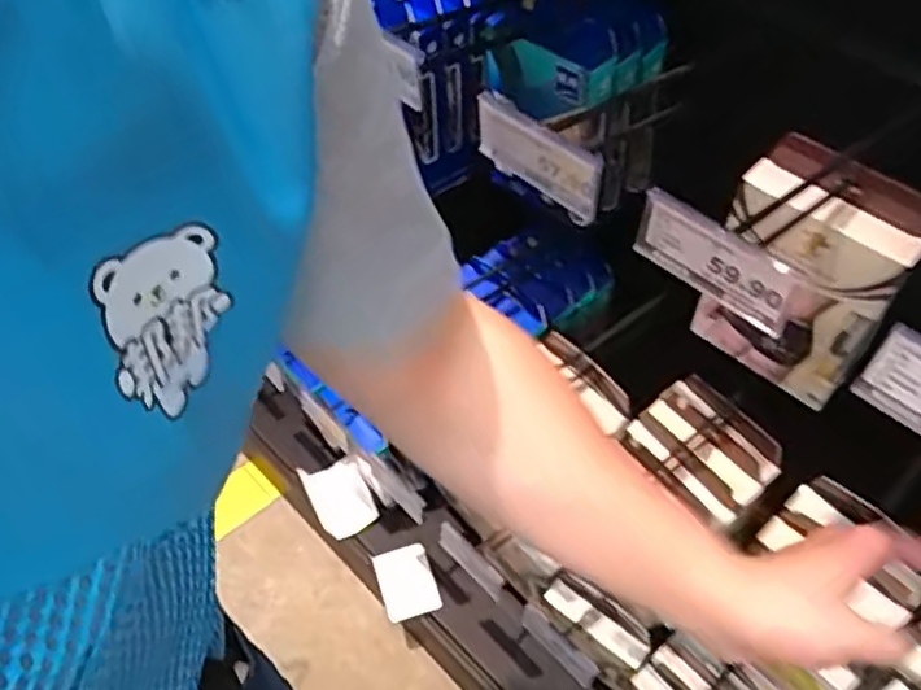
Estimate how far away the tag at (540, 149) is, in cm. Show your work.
Edge pixels: (479, 122), (598, 196)
True size ≈ 9.2 cm
Apparent size = √((598 - 479)² + (196 - 122)²) = 140 px
Focal length ≈ 800 px
Depth = focal length · true size / apparent size = 800 · 9.2 / 140 = 52.6 cm
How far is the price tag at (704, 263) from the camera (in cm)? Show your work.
Edge pixels: (642, 215), (787, 306)
True size ≈ 9.9 cm
Apparent size = √((787 - 642)² + (306 - 215)²) = 171 px
Depth = focal length · true size / apparent size = 800 · 9.9 / 171 = 46.3 cm
